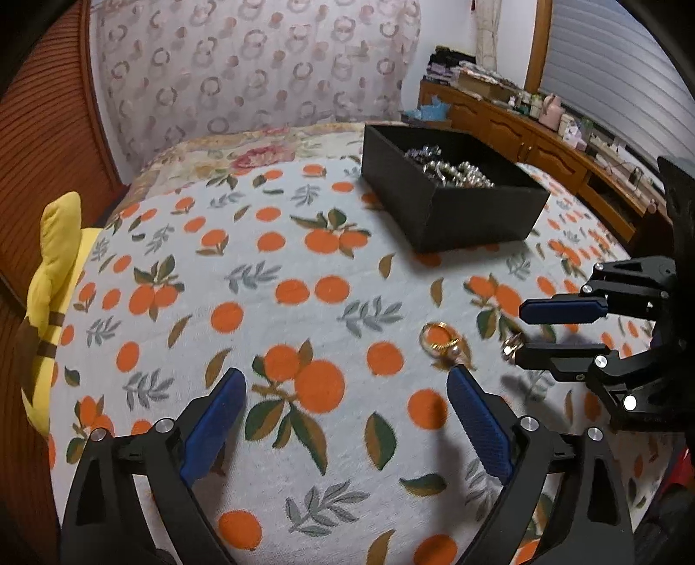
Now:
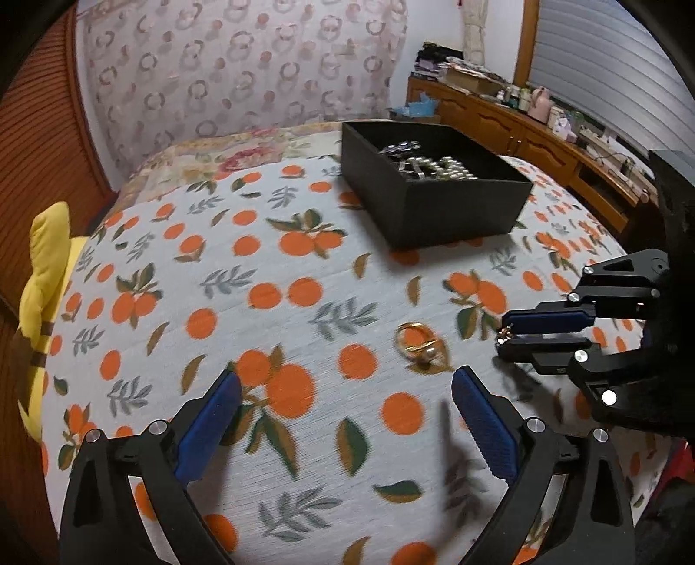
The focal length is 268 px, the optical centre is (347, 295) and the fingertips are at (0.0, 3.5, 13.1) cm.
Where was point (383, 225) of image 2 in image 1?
[406, 227]
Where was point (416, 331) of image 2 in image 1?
[440, 331]
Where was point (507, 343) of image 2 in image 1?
[525, 347]
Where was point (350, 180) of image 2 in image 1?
[371, 181]
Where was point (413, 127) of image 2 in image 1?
[434, 133]
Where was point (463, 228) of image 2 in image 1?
[482, 233]
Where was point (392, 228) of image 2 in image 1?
[416, 230]
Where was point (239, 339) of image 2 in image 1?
[266, 334]
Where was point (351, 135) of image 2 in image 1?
[376, 137]
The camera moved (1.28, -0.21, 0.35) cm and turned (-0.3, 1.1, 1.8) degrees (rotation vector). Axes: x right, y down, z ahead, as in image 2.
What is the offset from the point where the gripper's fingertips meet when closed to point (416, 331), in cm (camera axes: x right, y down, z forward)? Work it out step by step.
Same point in image 1: (440, 331)
Lens distortion: too large to triangulate
Depth ≈ 14.5 cm
Right of the camera ≈ 3.9 cm
Down from the camera ≈ 2.0 cm
Offset = (right, down, depth) - fingertips = (3.9, 2.0, 14.5) - (0.0, 3.5, 13.1) = (3.9, -1.5, 1.4) cm
Would the fingertips close on that exact spot? no
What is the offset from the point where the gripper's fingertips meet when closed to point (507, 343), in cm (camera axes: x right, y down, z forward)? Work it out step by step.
Same point in image 1: (525, 347)
Lens distortion: too large to triangulate
Depth ≈ 12.5 cm
Right of the camera ≈ 8.7 cm
Down from the camera ≈ 2.6 cm
Offset = (right, down, depth) - fingertips = (8.7, 2.6, 12.5) - (0.0, 3.5, 13.1) = (8.7, -0.9, -0.6) cm
Would the fingertips close on that exact spot? no
